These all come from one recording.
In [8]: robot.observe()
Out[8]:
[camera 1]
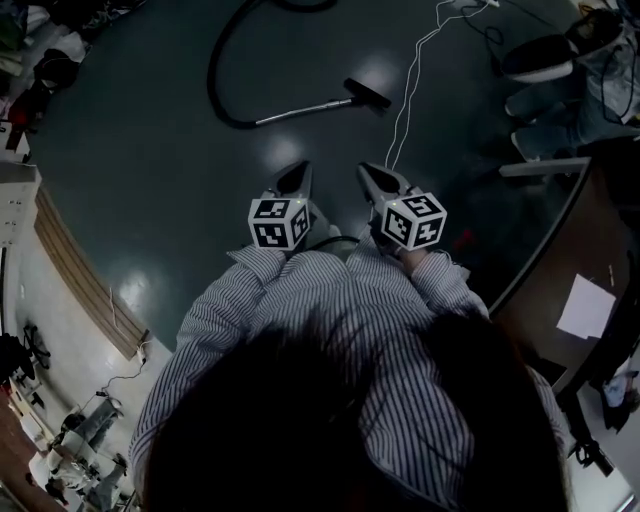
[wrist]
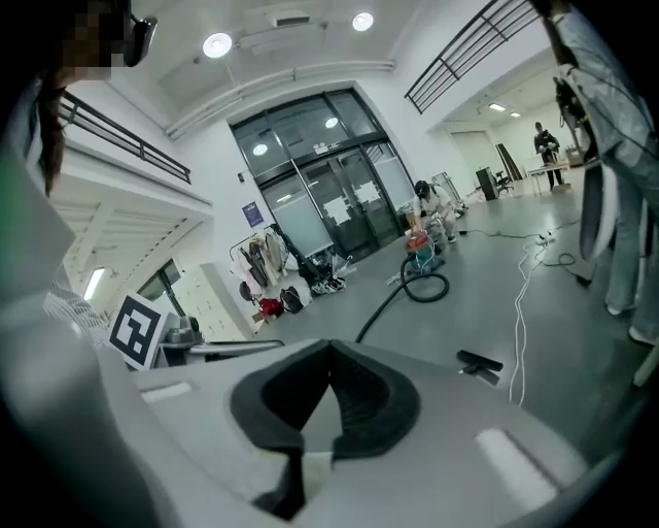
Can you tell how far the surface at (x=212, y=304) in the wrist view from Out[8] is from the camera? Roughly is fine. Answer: 244 centimeters
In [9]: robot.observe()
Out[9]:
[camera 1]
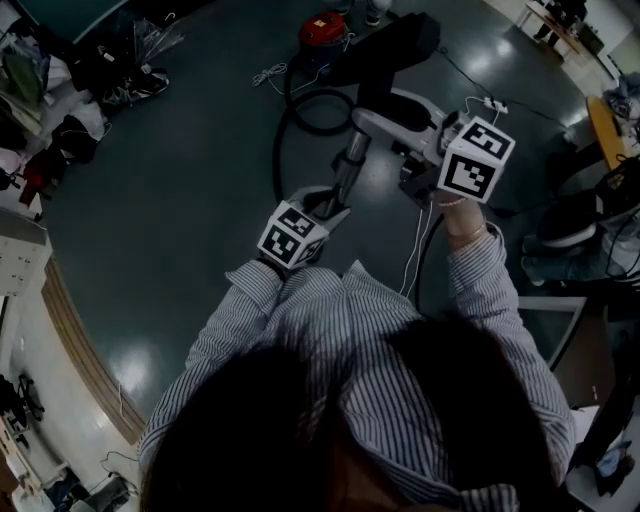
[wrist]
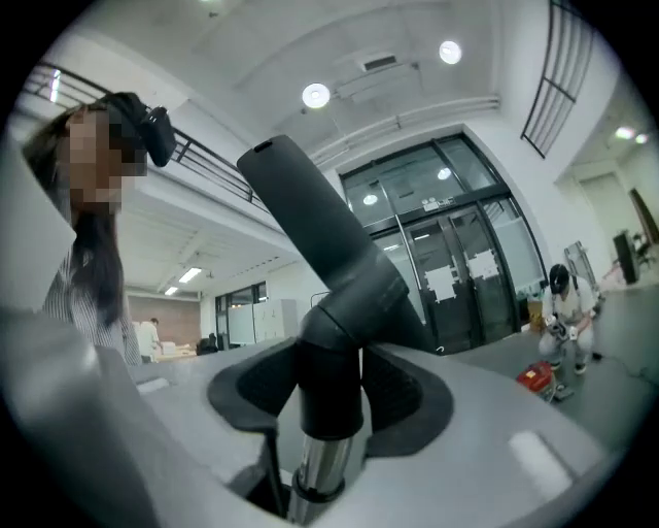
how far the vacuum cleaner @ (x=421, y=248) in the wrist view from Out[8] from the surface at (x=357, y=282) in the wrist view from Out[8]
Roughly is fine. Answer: 116 centimeters
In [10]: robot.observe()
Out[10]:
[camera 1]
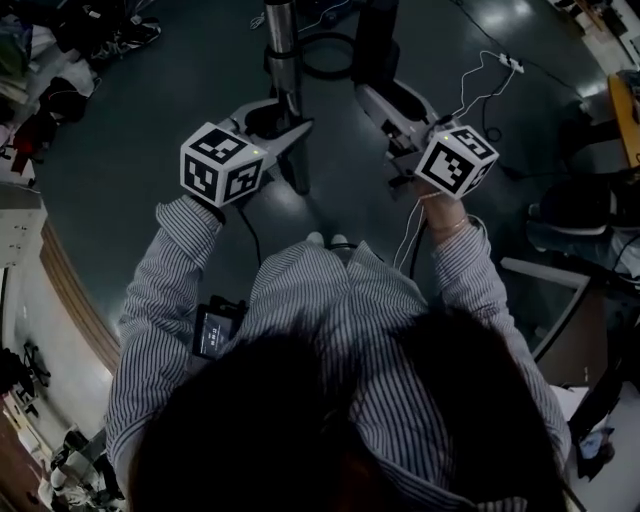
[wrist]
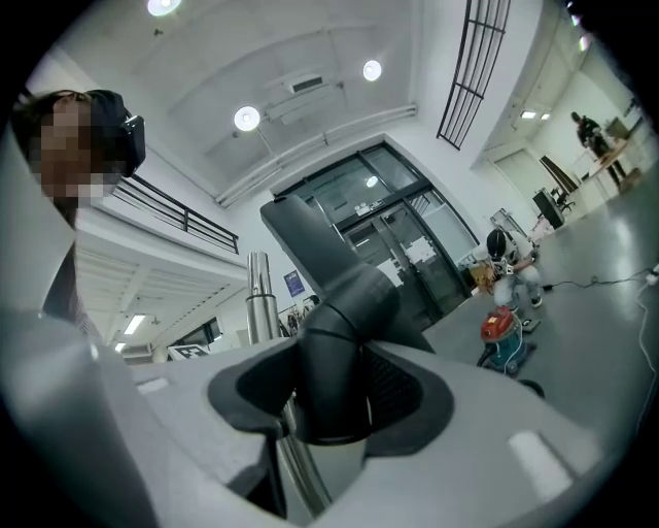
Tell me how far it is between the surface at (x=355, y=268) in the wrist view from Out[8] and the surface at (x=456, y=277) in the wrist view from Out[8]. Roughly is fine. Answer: 200 centimeters
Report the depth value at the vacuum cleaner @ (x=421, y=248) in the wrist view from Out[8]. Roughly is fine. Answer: 152 centimeters
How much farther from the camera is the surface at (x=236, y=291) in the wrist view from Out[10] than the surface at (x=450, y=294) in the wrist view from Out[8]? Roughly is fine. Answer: 199 centimeters
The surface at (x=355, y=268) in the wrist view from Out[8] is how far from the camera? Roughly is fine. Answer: 312 centimeters
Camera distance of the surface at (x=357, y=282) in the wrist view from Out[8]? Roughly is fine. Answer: 244 centimeters
